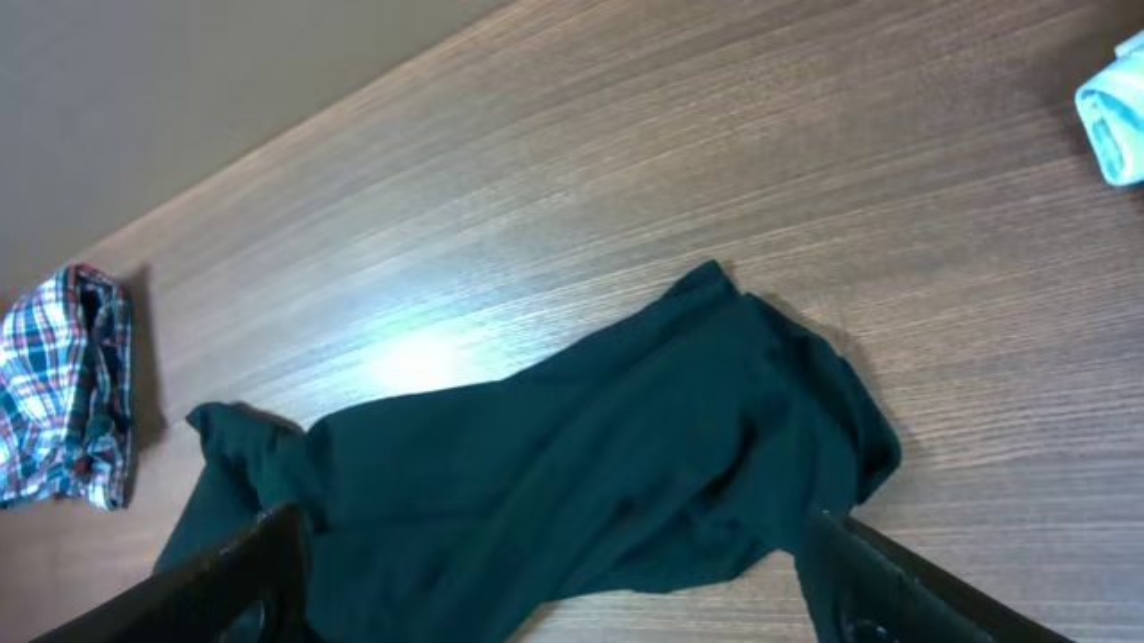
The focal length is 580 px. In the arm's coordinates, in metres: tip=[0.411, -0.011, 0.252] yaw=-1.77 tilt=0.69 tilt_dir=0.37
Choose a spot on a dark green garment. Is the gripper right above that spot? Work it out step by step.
Dark green garment: pixel (617, 470)
Where the gripper would land: (752, 442)
Gap right in the image ≈ -0.078 m
Gap up in the image ≈ -0.019 m
Image right, in the arm's axes = (cos(yaw), sin(yaw)) = (cos(-1.77), sin(-1.77)) = (-0.198, -0.980)
Image up, in the arm's axes = (-sin(yaw), cos(yaw)) = (0.980, -0.198)
Move = gap right × image right + gap up × image up = -0.078 × (-0.198, -0.980) + (-0.019) × (0.980, -0.198) = (-0.003, 0.080) m
New position = tip + move = (0.411, -0.011) + (-0.003, 0.080) = (0.408, 0.069) m
Length of the move = √((-0.003)² + 0.080²) = 0.080 m
Lined up (within 0.02 m)? 0.080 ≥ 0.02, so no
